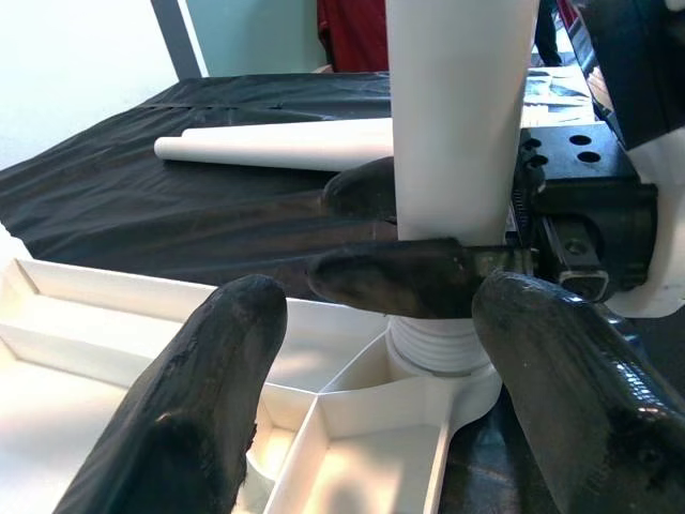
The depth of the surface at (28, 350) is 24.3 cm.
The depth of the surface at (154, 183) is 53.0 cm.
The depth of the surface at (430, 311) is 13.5 cm.
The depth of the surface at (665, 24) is 9.8 cm.
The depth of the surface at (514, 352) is 8.4 cm.
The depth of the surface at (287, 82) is 84.0 cm.
